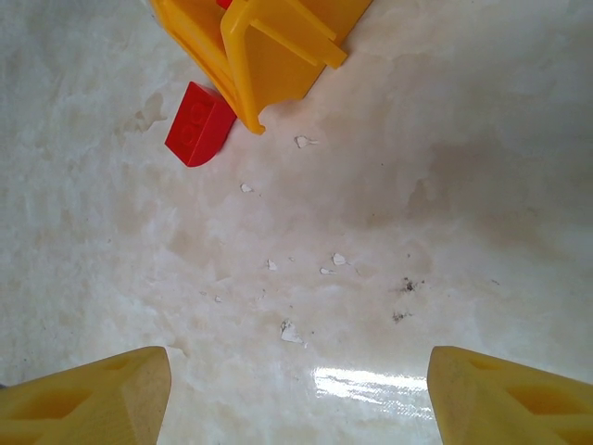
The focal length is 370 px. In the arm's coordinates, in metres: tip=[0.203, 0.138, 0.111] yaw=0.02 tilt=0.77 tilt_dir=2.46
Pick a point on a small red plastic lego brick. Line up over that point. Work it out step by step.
Small red plastic lego brick: pixel (202, 122)
Spot straight below the gripper: (422, 302)
Offset right in the picture ≈ -0.134 m
Offset up in the picture ≈ 0.106 m
Picture right, in the arm's axes = (cos(yaw), sin(yaw)) = (cos(0.02), sin(0.02)) = (1.000, 0.020)
Picture up, in the arm's axes = (-sin(yaw), cos(yaw)) = (-0.020, 1.000)
Move = offset right * picture right + offset up * picture up = -0.134 * (1.000, 0.020) + 0.106 * (-0.020, 1.000) = (-0.136, 0.103) m
Target = tip + move = (0.203, 0.138) + (-0.136, 0.103) = (0.067, 0.241) m
Length of the move = sqrt((-0.136)^2 + 0.103^2) = 0.171 m
Lined up before the move (within 0.02 m)? 0.171 >= 0.02, so no
